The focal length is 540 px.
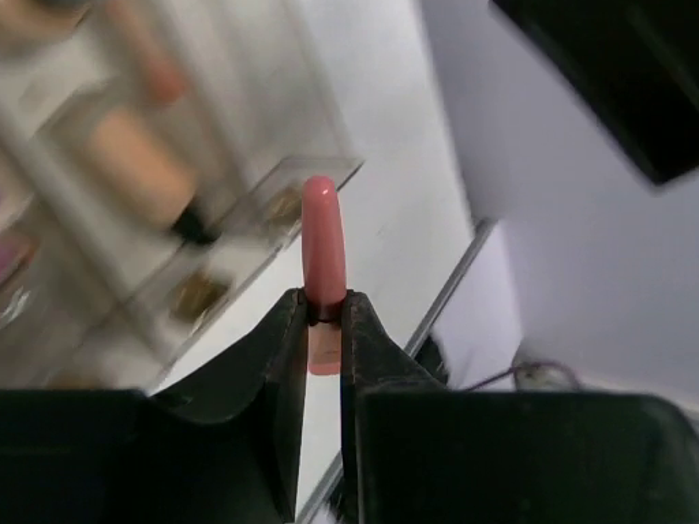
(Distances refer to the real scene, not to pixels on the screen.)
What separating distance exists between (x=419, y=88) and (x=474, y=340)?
0.32 metres

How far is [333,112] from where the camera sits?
1.335ft

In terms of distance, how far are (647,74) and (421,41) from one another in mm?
381

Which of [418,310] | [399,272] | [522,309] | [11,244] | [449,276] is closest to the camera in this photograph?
[11,244]

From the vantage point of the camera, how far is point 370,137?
450 millimetres

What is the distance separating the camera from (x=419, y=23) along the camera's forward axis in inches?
19.33

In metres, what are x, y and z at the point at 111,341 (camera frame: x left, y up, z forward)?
(0.119, -0.040, 0.268)

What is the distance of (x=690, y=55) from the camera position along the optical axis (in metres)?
0.14

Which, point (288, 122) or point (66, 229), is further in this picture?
point (288, 122)

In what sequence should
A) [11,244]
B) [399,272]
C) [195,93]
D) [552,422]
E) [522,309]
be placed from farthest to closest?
[522,309] → [399,272] → [195,93] → [11,244] → [552,422]

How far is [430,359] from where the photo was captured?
1.870 ft

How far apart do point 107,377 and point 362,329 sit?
0.625 ft

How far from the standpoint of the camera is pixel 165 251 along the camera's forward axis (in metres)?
0.30

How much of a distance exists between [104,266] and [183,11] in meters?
0.15

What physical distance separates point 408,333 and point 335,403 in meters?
0.12

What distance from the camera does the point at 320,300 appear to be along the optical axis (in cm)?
13.5

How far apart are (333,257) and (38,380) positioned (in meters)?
0.20

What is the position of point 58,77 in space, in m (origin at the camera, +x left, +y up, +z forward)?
(0.136, 0.086, 0.243)

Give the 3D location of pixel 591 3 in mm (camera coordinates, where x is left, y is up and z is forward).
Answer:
(-65, 70, 141)

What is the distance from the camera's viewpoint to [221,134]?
32.5cm

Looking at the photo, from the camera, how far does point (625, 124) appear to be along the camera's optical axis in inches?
6.34

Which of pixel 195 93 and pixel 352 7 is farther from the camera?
pixel 352 7

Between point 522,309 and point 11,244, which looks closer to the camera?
point 11,244
